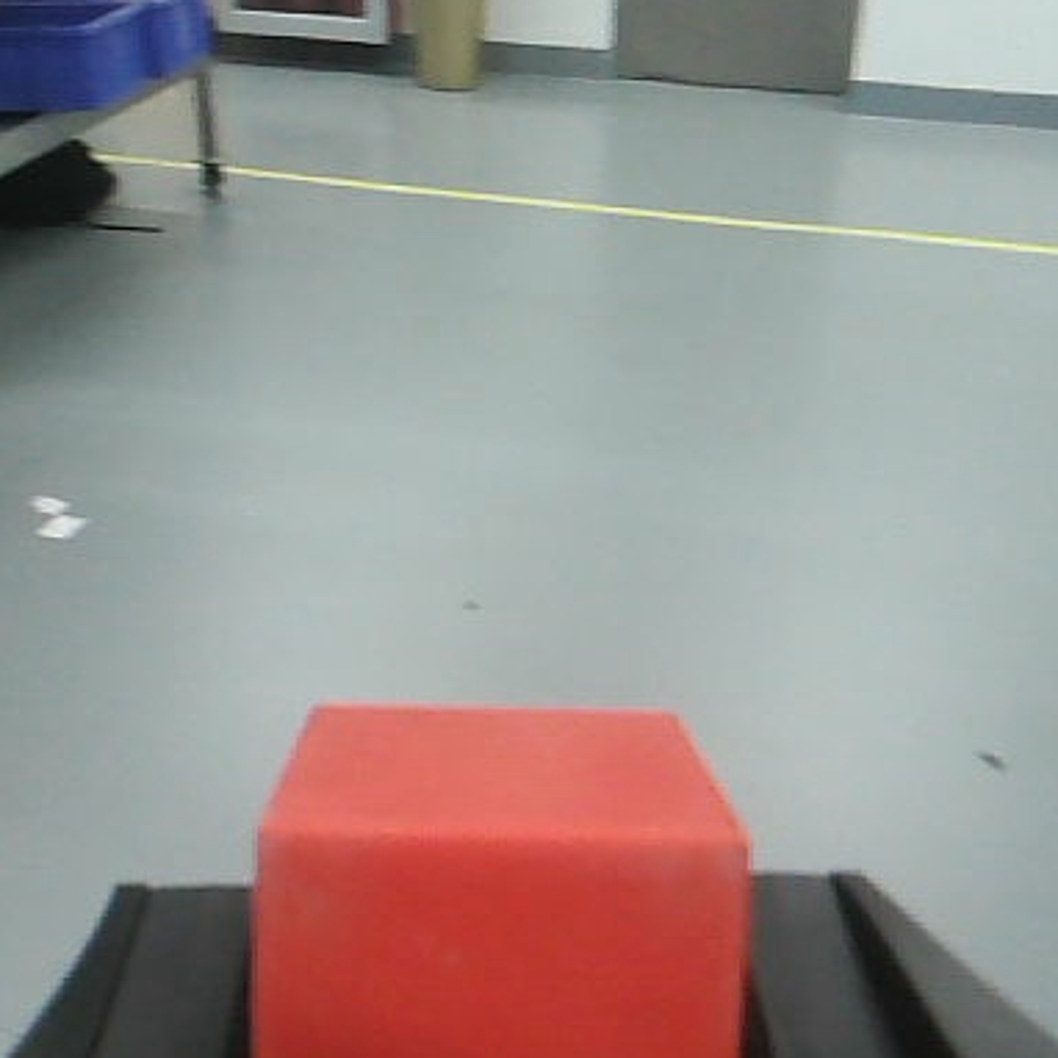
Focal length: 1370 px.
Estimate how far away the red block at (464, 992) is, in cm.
9.9
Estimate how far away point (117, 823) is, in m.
1.554
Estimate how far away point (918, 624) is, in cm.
189.5
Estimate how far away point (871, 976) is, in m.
0.106
